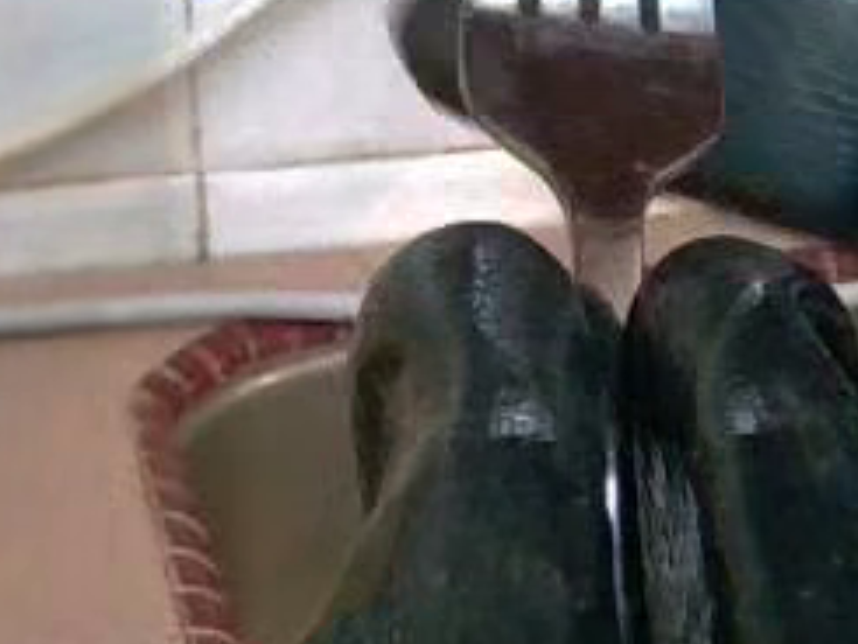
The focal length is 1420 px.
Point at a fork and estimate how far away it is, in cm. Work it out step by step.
Position in the image: (590, 64)
Opposite edges: (464, 68), (719, 68)
Span in the image = 719 − 464 = 255 px
True span ≈ 2.3 cm
Depth = focal length × true span ÷ span in the image = 1420 × 2.3 ÷ 255 = 12.8 cm
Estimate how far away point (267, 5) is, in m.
0.542
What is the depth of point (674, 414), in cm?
8.5
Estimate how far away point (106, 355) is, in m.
0.474
